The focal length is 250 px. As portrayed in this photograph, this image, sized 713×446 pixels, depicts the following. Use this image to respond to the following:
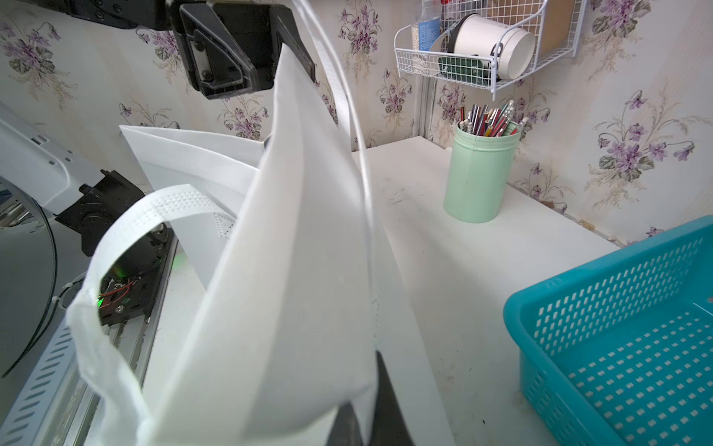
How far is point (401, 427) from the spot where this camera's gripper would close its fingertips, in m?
0.037

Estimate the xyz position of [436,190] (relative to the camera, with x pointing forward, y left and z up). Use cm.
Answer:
(57.7, -18.0, 6.8)

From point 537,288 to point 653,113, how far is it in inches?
15.02

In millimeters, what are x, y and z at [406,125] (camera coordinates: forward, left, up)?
(858, -163, 309)

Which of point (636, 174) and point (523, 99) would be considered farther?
point (523, 99)

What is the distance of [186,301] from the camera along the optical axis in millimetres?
381

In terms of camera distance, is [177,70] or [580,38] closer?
[580,38]

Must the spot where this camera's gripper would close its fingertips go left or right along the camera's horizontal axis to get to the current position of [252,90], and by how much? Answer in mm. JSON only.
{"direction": "left", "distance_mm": 83}

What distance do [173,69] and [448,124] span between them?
725mm

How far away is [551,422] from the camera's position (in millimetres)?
225

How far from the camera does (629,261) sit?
258mm

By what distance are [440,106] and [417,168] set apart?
25.9 cm

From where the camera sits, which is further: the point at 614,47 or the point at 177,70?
the point at 177,70

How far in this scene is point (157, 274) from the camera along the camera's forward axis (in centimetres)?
41.5

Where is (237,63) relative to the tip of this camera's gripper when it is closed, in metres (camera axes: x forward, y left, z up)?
(0.094, 0.093, 0.162)

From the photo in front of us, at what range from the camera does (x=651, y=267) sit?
0.914 ft

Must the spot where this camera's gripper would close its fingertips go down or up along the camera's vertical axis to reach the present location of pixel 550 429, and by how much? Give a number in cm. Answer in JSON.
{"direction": "down", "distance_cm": 13.0}

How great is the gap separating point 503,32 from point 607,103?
22.0cm

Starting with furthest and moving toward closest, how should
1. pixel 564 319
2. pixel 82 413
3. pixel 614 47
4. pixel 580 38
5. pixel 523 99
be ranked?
pixel 523 99 → pixel 580 38 → pixel 614 47 → pixel 82 413 → pixel 564 319

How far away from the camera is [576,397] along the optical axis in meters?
0.169

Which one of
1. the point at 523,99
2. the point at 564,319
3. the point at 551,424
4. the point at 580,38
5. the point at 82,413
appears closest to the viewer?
the point at 551,424

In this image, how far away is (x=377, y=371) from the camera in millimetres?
77

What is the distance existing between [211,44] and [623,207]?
2.079 feet

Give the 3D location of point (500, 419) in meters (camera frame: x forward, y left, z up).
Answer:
(0.247, -0.140, -0.183)

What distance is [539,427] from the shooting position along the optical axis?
0.787ft

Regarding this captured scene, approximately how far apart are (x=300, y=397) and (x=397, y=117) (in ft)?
2.824

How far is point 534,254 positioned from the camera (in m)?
0.410
